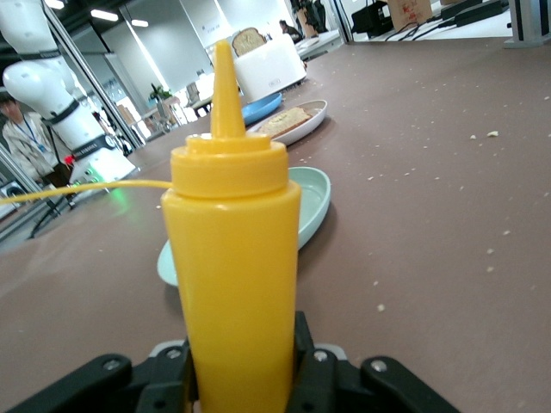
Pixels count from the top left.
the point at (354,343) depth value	19.7 centimetres
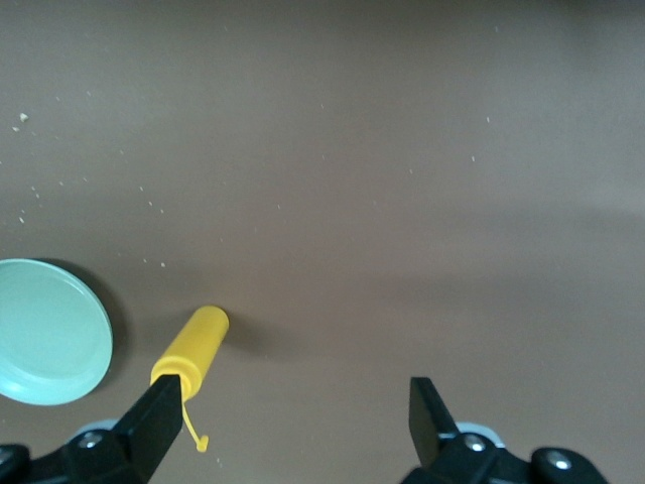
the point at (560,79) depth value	43.1 centimetres
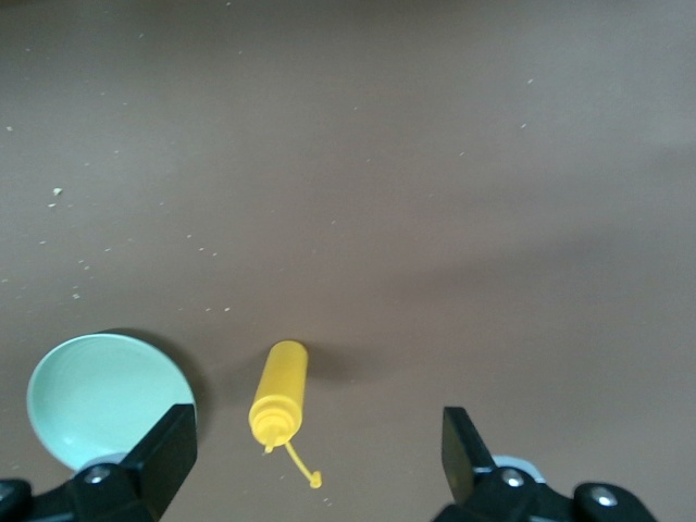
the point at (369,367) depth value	51.9 centimetres
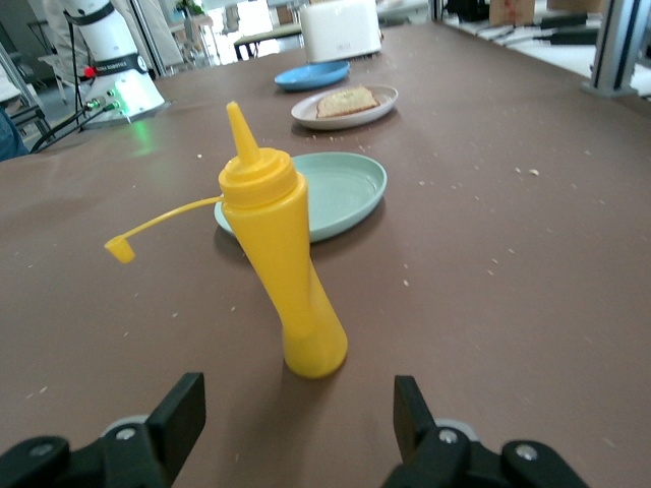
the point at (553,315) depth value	27.2 centimetres
